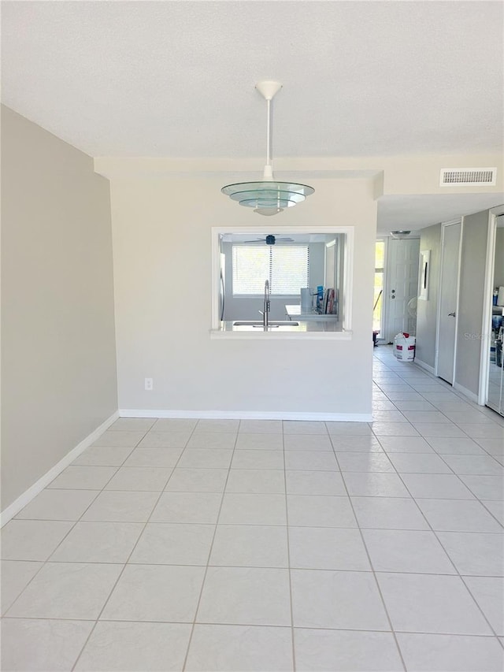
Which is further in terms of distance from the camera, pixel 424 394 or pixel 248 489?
pixel 424 394

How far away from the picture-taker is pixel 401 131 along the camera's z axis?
2.85 meters

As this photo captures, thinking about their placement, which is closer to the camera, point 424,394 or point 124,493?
point 124,493

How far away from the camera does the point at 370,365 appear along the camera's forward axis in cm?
407

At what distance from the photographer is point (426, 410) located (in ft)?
14.8

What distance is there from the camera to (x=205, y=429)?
12.9 ft

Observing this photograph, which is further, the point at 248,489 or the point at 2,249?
the point at 248,489

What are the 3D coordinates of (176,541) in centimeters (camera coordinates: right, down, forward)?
(-40, 108, 230)

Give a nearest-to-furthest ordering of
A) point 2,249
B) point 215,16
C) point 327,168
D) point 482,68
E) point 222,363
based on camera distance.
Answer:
point 215,16, point 482,68, point 2,249, point 327,168, point 222,363

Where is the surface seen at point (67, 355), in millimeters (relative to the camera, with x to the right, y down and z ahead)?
(-1336, 142, 3168)

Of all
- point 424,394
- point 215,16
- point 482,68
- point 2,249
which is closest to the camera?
point 215,16

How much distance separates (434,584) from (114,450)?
2448 mm

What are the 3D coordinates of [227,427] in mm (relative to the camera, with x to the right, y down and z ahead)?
(-227, 834, 4000)

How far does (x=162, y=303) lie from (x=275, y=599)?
2.80 meters

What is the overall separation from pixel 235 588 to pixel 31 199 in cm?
245

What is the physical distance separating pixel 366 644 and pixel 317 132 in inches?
110

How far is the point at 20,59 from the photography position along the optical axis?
1948 millimetres

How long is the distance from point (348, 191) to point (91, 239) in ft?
7.38

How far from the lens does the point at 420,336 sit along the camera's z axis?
22.3 ft

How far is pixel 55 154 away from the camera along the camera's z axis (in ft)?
9.75

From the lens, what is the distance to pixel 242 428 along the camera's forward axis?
396 cm

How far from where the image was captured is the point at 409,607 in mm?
1843

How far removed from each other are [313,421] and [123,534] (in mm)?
2221
